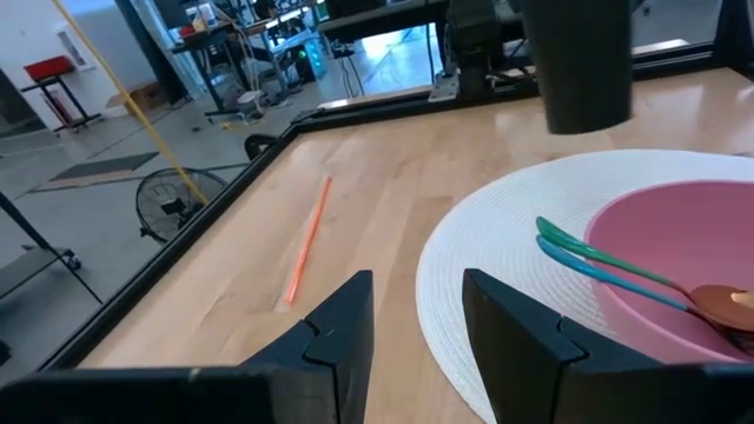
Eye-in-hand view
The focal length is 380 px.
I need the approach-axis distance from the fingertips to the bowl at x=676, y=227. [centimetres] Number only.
14.9
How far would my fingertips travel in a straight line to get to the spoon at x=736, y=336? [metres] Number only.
0.232
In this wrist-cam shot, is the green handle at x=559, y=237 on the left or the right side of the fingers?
right
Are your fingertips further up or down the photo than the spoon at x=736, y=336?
up
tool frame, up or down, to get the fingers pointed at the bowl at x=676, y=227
down
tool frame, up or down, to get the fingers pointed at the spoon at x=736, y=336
down
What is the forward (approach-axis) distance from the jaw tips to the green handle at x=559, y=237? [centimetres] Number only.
10.6
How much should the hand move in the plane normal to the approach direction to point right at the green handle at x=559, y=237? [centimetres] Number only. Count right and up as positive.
(9.2, -3.1)
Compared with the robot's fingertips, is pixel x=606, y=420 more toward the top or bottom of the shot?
bottom
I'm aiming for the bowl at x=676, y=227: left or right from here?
right
